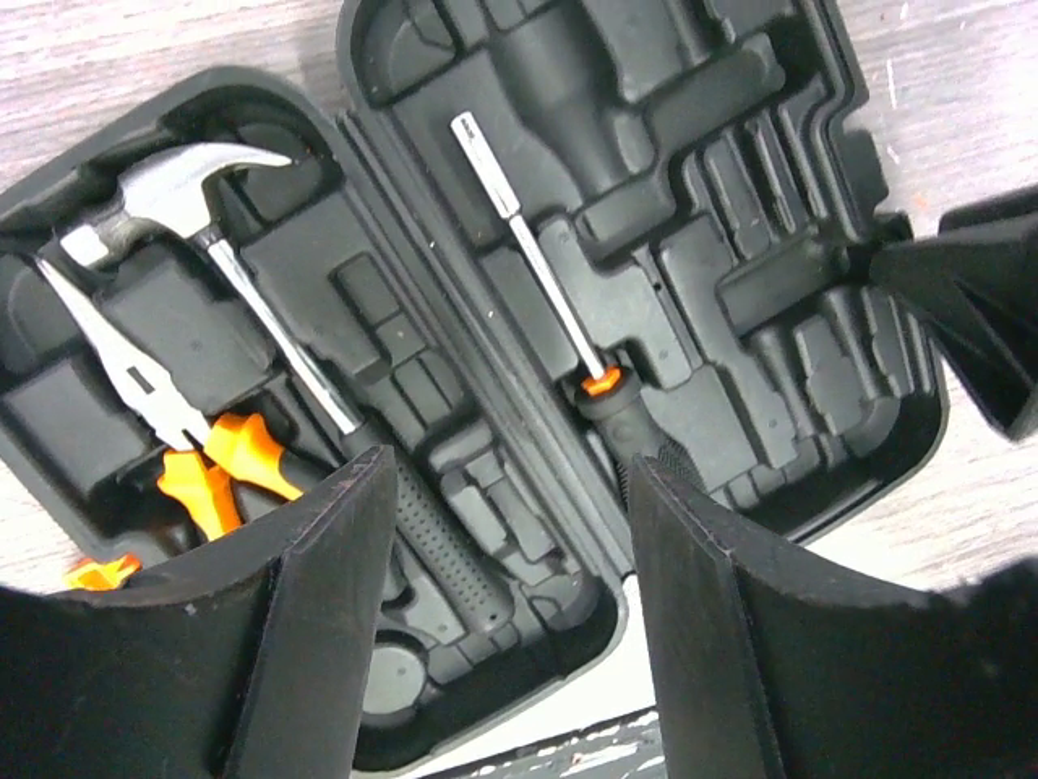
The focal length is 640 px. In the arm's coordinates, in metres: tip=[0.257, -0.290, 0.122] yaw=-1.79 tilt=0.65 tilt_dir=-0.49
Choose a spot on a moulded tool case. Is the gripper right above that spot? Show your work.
Moulded tool case: pixel (698, 190)
Spot straight below the gripper: (470, 388)
Error right in the image ≈ 0.079 m
Error up in the image ≈ 0.067 m
Image right, in the arm's axes = (cos(yaw), sin(yaw)) = (cos(-1.79), sin(-1.79)) = (-0.217, -0.976)
Image up, in the arm's axes = (-sin(yaw), cos(yaw)) = (0.976, -0.217)
Move = error right × image right + error up × image up = 0.079 × (-0.217, -0.976) + 0.067 × (0.976, -0.217) = (0.048, -0.092) m
Target = tip + move = (0.257, -0.290) + (0.048, -0.092) = (0.305, -0.382) m
Length of the move = √(0.048² + (-0.092)²) = 0.104 m
Lined up (within 0.02 m)? 0.104 ≥ 0.02, so no
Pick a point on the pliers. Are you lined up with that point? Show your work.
Pliers: pixel (235, 442)
Spot straight below the gripper: (470, 388)
Error right in the image ≈ -0.079 m
Error up in the image ≈ -0.018 m
Image right, in the arm's axes = (cos(yaw), sin(yaw)) = (cos(-1.79), sin(-1.79)) = (-0.217, -0.976)
Image up, in the arm's axes = (-sin(yaw), cos(yaw)) = (0.976, -0.217)
Move = error right × image right + error up × image up = -0.079 × (-0.217, -0.976) + (-0.018) × (0.976, -0.217) = (0.000, 0.081) m
Target = tip + move = (0.257, -0.290) + (0.000, 0.081) = (0.257, -0.209) m
Length of the move = √(0.000² + 0.081²) = 0.081 m
Lined up (within 0.02 m)? 0.081 ≥ 0.02, so no
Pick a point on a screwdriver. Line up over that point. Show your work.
Screwdriver: pixel (610, 401)
Spot straight below the gripper: (470, 388)
Error right in the image ≈ 0.051 m
Error up in the image ≈ -0.006 m
Image right, in the arm's axes = (cos(yaw), sin(yaw)) = (cos(-1.79), sin(-1.79)) = (-0.217, -0.976)
Image up, in the arm's axes = (-sin(yaw), cos(yaw)) = (0.976, -0.217)
Move = error right × image right + error up × image up = 0.051 × (-0.217, -0.976) + (-0.006) × (0.976, -0.217) = (-0.017, -0.048) m
Target = tip + move = (0.257, -0.290) + (-0.017, -0.048) = (0.240, -0.338) m
Length of the move = √((-0.017)² + (-0.048)²) = 0.051 m
Lined up to begin with (within 0.02 m)? 0.051 ≥ 0.02, so no
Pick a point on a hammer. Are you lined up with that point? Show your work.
Hammer: pixel (159, 195)
Spot straight below the gripper: (470, 388)
Error right in the image ≈ -0.093 m
Error up in the image ≈ 0.062 m
Image right, in the arm's axes = (cos(yaw), sin(yaw)) = (cos(-1.79), sin(-1.79)) = (-0.217, -0.976)
Image up, in the arm's axes = (-sin(yaw), cos(yaw)) = (0.976, -0.217)
Move = error right × image right + error up × image up = -0.093 × (-0.217, -0.976) + 0.062 × (0.976, -0.217) = (0.081, 0.077) m
Target = tip + move = (0.257, -0.290) + (0.081, 0.077) = (0.338, -0.213) m
Length of the move = √(0.081² + 0.077²) = 0.112 m
Lined up (within 0.02 m)? 0.112 ≥ 0.02, so no
